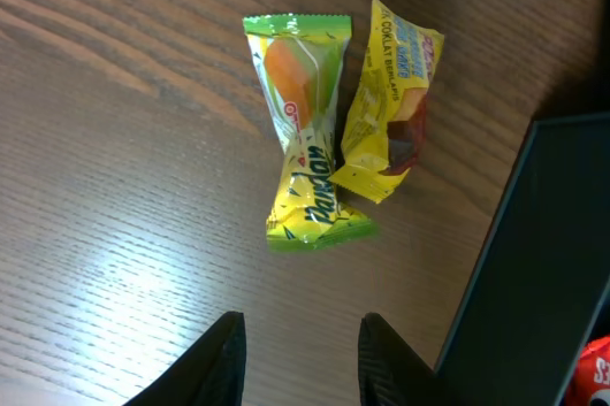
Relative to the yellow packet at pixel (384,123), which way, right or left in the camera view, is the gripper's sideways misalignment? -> left
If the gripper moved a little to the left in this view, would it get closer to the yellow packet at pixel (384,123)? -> no
